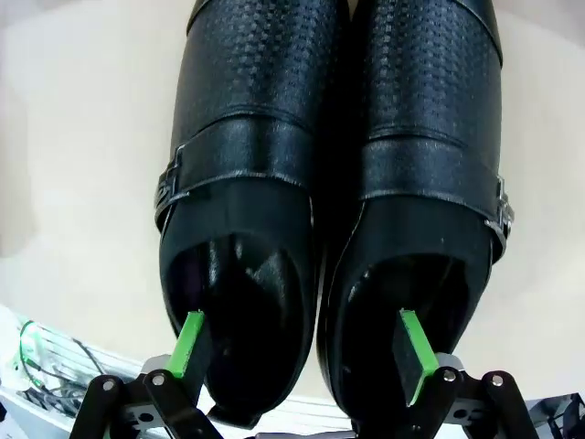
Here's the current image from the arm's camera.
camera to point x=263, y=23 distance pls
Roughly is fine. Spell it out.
One hundred twenty millimetres.

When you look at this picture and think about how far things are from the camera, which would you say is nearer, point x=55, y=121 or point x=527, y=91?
Point x=527, y=91.

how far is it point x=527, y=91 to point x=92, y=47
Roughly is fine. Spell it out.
Two hundred ninety millimetres.

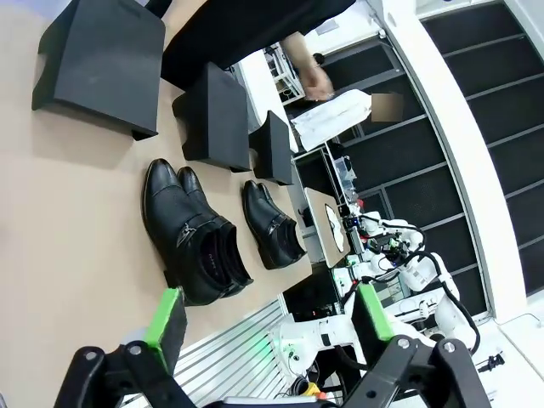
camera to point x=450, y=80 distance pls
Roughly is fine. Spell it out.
Three thousand five hundred twenty-eight millimetres.

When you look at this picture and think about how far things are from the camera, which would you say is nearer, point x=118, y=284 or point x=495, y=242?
Point x=118, y=284.

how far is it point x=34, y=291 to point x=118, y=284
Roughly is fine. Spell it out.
One hundred thirty-eight millimetres.

